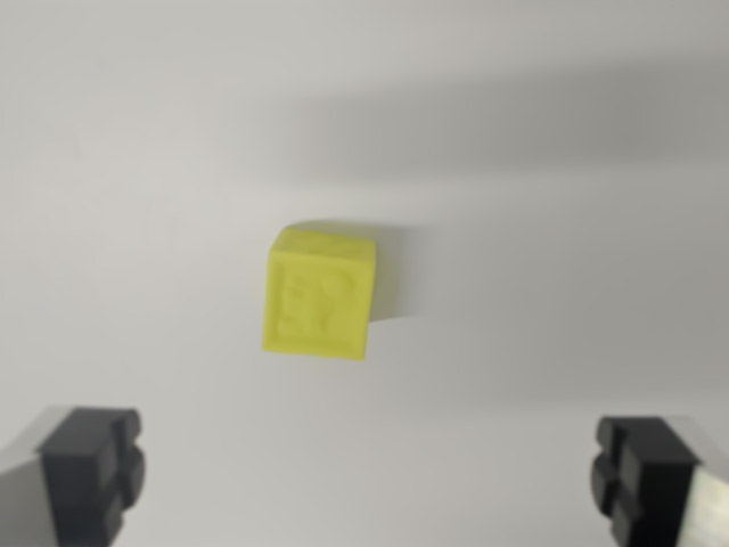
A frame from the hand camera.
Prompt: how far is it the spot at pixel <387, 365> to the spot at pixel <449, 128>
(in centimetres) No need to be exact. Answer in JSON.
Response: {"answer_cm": 15}

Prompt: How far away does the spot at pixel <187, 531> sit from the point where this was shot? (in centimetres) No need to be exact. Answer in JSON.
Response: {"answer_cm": 39}

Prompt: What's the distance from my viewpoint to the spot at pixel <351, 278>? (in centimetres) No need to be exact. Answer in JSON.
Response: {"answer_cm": 29}

